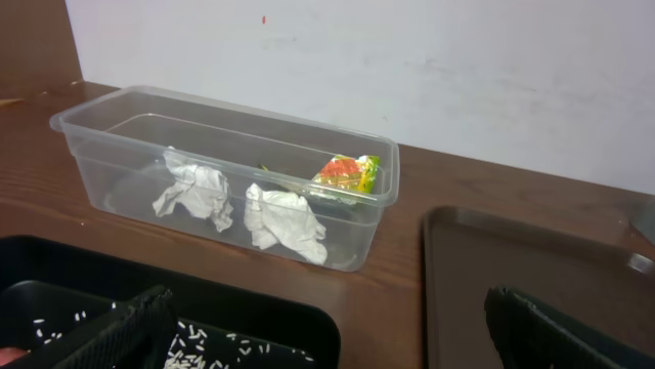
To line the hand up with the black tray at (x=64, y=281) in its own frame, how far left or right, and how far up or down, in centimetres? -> Left: 20.7 cm / down: 10.9 cm
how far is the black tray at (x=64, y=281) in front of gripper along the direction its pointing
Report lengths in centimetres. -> 12.7 cm
